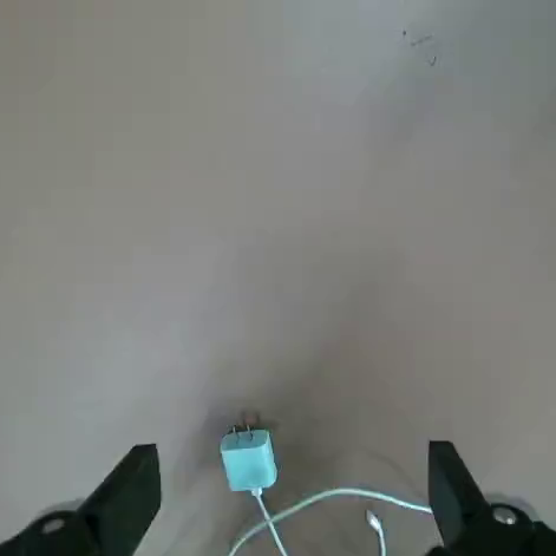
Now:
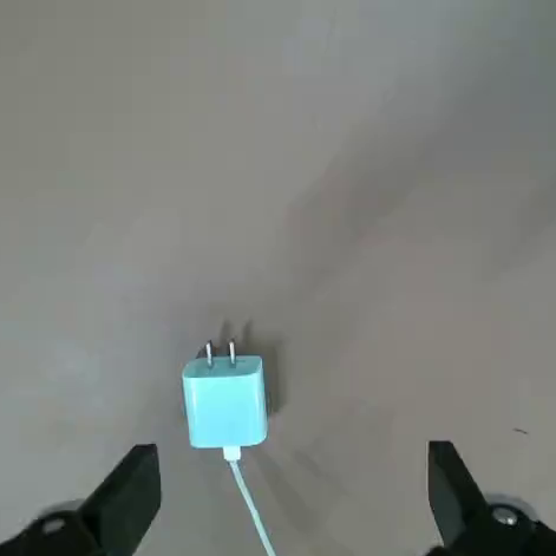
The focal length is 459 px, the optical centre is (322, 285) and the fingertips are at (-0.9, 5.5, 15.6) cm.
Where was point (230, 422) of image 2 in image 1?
[254, 472]
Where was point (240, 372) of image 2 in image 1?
[256, 442]
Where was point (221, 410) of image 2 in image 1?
[247, 465]
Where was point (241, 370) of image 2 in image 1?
[256, 440]
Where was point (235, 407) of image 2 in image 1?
[255, 462]
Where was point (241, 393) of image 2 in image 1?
[257, 456]
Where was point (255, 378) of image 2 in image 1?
[265, 446]
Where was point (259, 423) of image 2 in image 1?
[271, 470]
